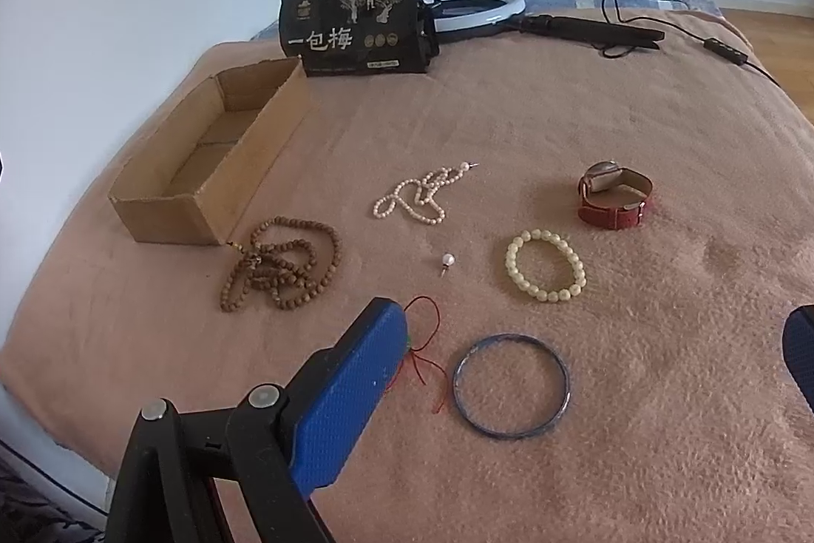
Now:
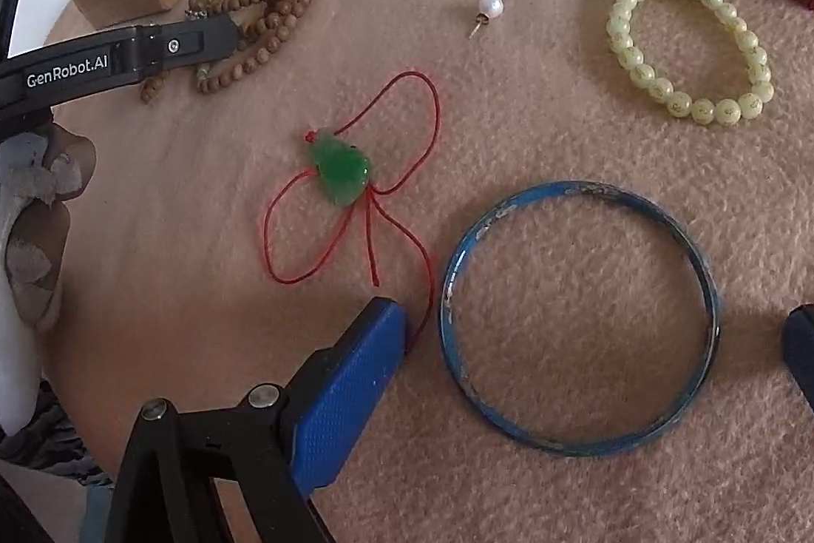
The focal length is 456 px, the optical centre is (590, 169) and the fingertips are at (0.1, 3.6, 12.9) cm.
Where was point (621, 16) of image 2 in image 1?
[511, 257]
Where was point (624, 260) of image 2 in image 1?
[526, 361]
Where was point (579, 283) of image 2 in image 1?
[509, 373]
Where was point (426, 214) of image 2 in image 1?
[439, 356]
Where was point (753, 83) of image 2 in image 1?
[576, 279]
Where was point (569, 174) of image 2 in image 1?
[498, 332]
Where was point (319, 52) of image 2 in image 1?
[360, 286]
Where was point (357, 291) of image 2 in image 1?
[414, 391]
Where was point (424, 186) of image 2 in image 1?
[436, 345]
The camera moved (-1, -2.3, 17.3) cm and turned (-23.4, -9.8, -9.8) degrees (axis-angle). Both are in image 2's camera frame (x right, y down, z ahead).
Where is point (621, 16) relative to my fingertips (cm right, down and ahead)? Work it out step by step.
In image 1: (511, 257)
Lens distortion: too large to triangulate
Depth ≈ 14.9 cm
Right of the camera ≈ 1.1 cm
Down from the camera ≈ -5.2 cm
From the fingertips = (right, down, depth) - fingertips = (1.1, -5.2, 14.9) - (0.1, 3.6, 12.9) = (1.0, -8.8, 2.0) cm
If I closed now, would that point be between the fingertips? no
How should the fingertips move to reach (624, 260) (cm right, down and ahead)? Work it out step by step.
In image 1: (526, 361)
Lens distortion: too large to triangulate
Depth ≈ 11.4 cm
Right of the camera = (x - centre x) * depth / focal length = (624 - 590) * 11.4 / 456 = 0.9 cm
Down from the camera = (y - centre y) * depth / focal length = (260 - 169) * 11.4 / 456 = 2.3 cm
From the fingertips = (right, down, depth) - fingertips = (0.9, 2.3, 11.4) - (0.1, 3.6, 12.9) = (0.8, -1.3, -1.5) cm
If I closed now, would that point be between the fingertips? maybe
